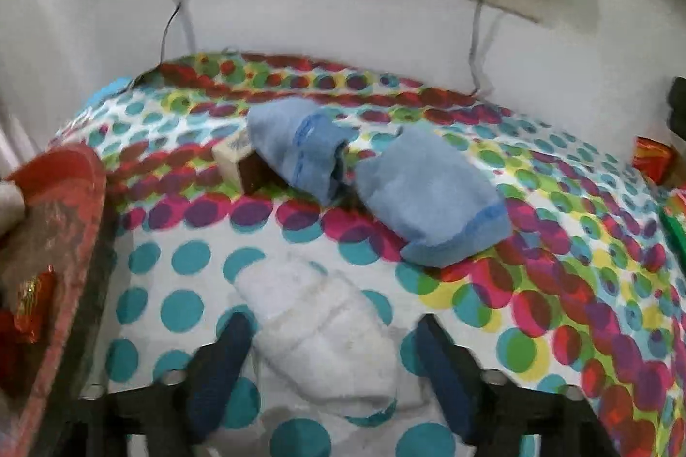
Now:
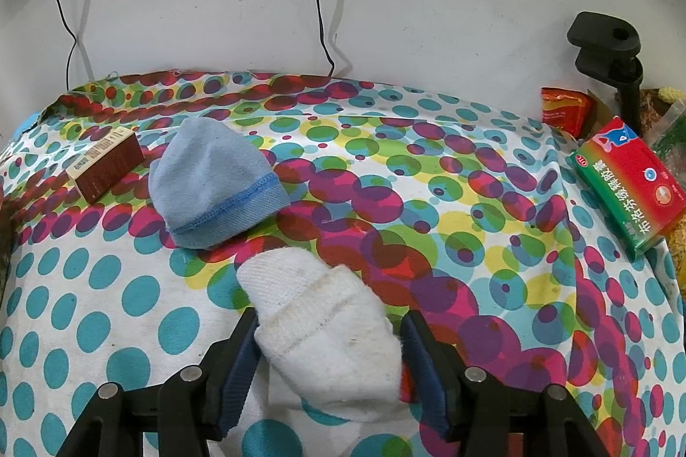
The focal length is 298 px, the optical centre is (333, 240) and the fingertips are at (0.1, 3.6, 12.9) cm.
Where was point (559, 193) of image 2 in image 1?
[660, 242]
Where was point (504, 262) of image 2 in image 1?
[630, 294]
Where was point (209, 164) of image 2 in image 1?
[449, 183]
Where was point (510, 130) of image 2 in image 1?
[616, 174]
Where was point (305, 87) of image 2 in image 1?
[453, 103]
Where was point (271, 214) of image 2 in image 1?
[499, 239]
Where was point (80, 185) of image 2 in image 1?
[241, 171]
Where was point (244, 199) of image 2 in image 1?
[481, 223]
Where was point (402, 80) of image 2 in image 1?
[533, 111]
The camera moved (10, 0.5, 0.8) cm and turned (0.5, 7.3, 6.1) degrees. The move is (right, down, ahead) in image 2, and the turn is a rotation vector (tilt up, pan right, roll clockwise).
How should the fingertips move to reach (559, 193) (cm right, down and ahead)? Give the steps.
Same point in image 1: (660, 242)
Lens distortion: too large to triangulate
Estimated depth ≈ 15.6 cm
Right of the camera ≈ 15.2 cm
Down from the camera ≈ -3.2 cm
Offset = (right, down, depth) - fingertips = (15.2, -3.2, 15.6) - (0.1, 3.6, 12.9) = (15.1, -6.8, 2.7) cm
Would closing now pinch that exact spot? no
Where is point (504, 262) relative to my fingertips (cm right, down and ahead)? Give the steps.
Same point in image 1: (630, 294)
Lens distortion: too large to triangulate
Estimated depth ≈ 14.4 cm
Right of the camera ≈ 9.4 cm
Down from the camera ≈ 1.2 cm
Offset = (right, down, depth) - fingertips = (9.4, 1.2, 14.4) - (0.1, 3.6, 12.9) = (9.3, -2.4, 1.5) cm
Would closing now pinch that exact spot? no
